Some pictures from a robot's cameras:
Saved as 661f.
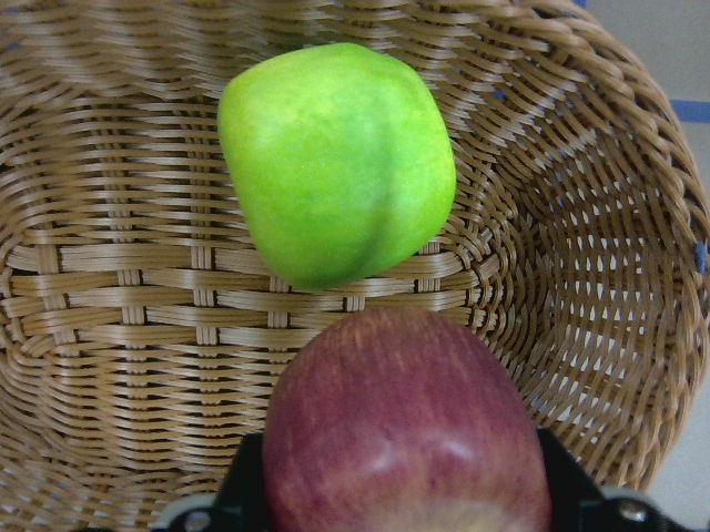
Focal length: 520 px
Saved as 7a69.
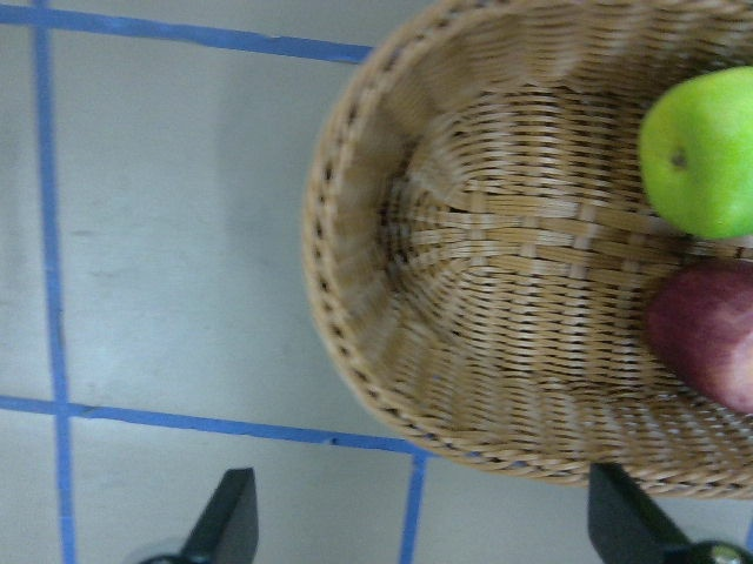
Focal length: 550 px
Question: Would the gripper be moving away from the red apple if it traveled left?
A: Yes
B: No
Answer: A

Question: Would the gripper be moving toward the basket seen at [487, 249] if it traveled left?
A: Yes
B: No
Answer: B

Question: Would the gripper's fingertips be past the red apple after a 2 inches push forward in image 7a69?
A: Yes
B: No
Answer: B

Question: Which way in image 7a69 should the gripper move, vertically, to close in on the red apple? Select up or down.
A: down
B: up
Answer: B

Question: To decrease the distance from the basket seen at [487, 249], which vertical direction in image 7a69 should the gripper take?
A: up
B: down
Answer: A

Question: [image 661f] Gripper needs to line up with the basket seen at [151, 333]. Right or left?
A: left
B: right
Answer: A

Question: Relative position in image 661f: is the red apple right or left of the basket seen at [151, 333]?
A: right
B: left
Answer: A

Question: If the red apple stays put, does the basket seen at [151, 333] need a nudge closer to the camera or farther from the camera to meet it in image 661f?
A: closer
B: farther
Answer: A

